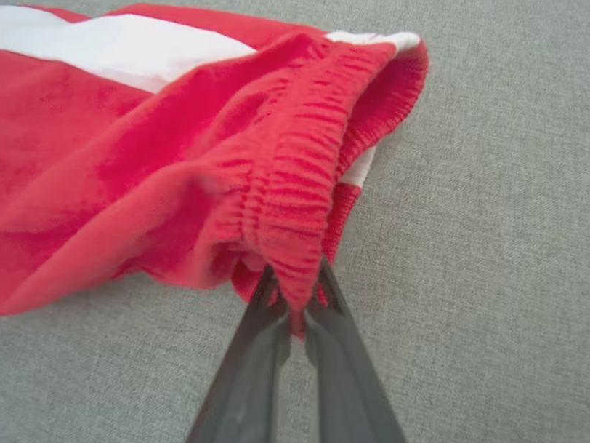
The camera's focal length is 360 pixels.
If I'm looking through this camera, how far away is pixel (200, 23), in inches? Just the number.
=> 5.7
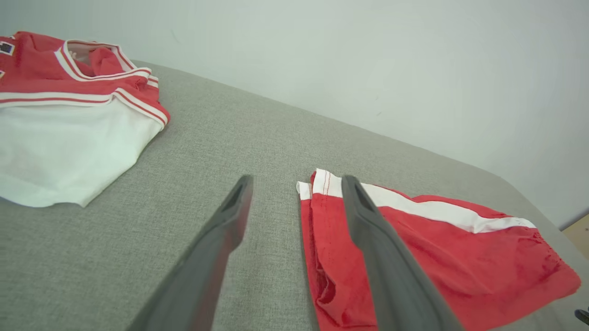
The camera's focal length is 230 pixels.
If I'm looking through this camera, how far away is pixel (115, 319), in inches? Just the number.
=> 5.1
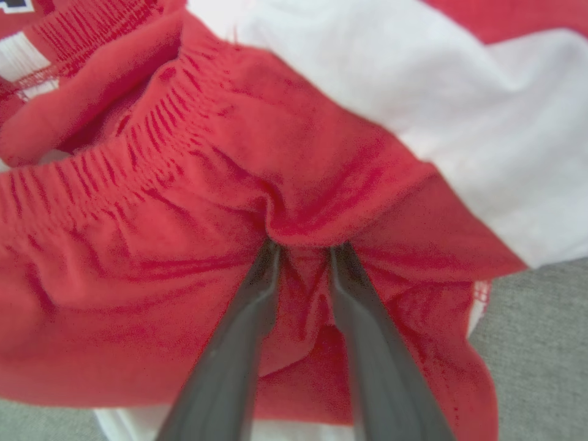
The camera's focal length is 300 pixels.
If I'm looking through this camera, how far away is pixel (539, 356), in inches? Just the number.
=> 3.4
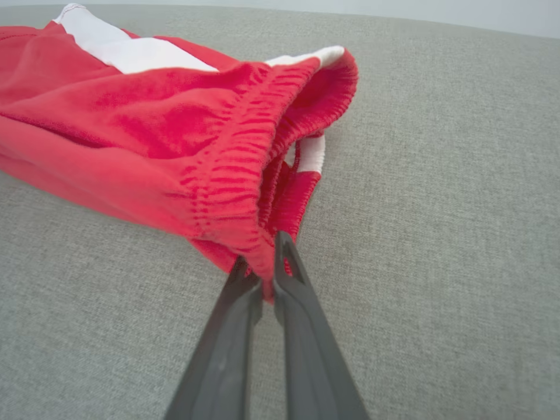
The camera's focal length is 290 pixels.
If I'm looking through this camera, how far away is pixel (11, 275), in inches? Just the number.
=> 5.4
